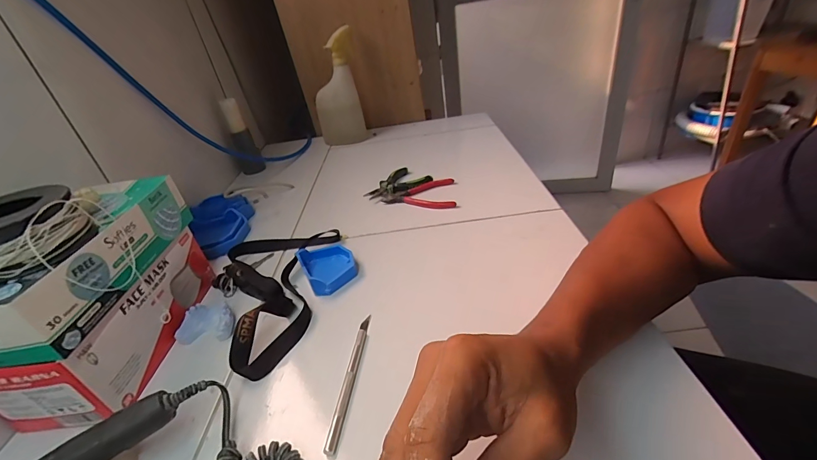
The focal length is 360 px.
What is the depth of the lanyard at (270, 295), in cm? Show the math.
Edge pixels: (303, 238), (250, 381)
Actual span parallel to the image plane: about 18.6 cm
Apparent span = sqrt((303 - 250)^2 + (381 - 238)^2) = 153 px
Depth = focal length * actual span / apparent span = 360 * 18.6 / 153 = 43.8 cm
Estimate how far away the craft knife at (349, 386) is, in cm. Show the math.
Edge pixels: (367, 316), (328, 457)
Actual span parallel to the image plane: about 13.3 cm
Apparent span = sqrt((367 - 328)^2 + (457 - 316)^2) = 146 px
Depth = focal length * actual span / apparent span = 360 * 13.3 / 146 = 32.8 cm
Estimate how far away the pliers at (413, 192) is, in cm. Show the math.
Edge pixels: (381, 200), (457, 205)
Actual span parallel to the image plane: about 12.9 cm
Apparent span = sqrt((457 - 381)^2 + (205 - 200)^2) = 76 px
Depth = focal length * actual span / apparent span = 360 * 12.9 / 76 = 61.1 cm
